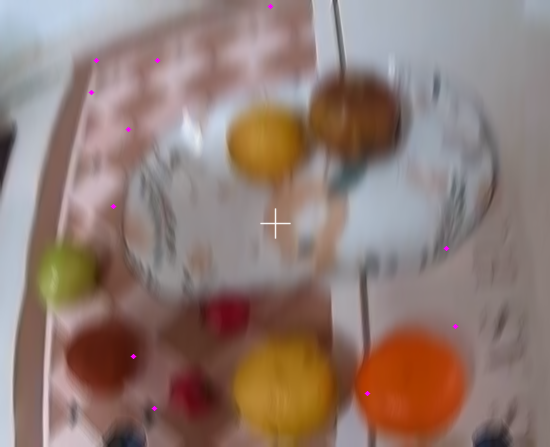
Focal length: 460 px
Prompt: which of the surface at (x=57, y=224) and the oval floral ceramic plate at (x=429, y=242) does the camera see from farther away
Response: the surface at (x=57, y=224)

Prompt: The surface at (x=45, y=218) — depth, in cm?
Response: about 44.7 centimetres

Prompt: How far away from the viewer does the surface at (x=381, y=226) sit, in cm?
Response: about 30.2 centimetres

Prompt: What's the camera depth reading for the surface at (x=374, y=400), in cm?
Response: about 23.0 centimetres

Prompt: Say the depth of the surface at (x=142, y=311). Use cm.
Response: about 35.5 centimetres

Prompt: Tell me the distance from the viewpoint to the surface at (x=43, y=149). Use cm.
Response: about 49.6 centimetres

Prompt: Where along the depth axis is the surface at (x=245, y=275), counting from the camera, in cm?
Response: about 31.6 centimetres

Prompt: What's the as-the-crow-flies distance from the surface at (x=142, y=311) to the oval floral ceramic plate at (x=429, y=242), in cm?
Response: about 22.4 centimetres

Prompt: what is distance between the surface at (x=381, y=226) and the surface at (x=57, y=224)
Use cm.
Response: about 31.9 centimetres

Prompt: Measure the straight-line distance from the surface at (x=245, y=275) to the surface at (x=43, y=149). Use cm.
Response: about 33.6 centimetres

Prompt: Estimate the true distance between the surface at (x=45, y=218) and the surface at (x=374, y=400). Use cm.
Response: about 38.2 centimetres

